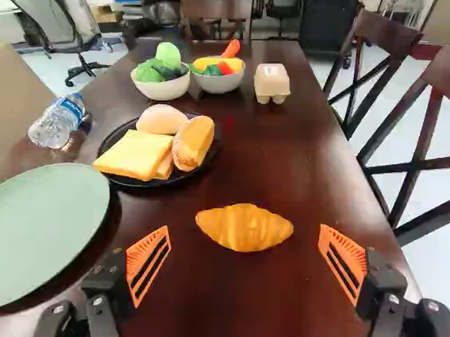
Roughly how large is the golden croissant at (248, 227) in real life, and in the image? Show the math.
Actual size ≈ 13.4 cm
Edges: (200, 227), (293, 227)
Size in pixels = 293 - 200 = 93 px
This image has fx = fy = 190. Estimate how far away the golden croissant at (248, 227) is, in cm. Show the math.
Depth = focal length * actual size / size in pixels = 190 * 13.4 / 93 = 27.4 cm
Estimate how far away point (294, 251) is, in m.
0.274
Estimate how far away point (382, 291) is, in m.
0.108
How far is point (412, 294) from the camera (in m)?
0.235
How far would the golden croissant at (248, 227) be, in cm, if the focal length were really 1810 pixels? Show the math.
Depth = focal length * actual size / size in pixels = 1810 * 13.4 / 93 = 260.8 cm
